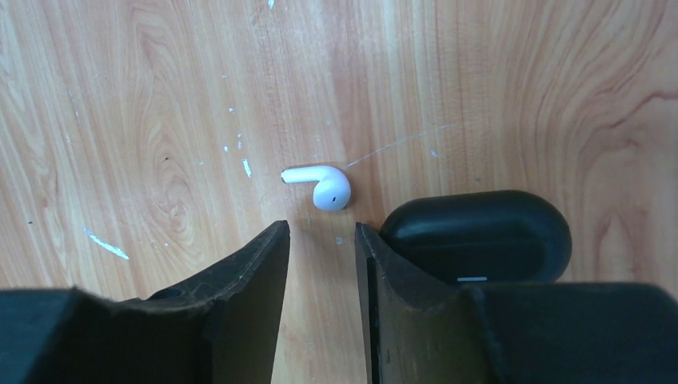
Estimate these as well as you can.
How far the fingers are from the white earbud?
20 mm
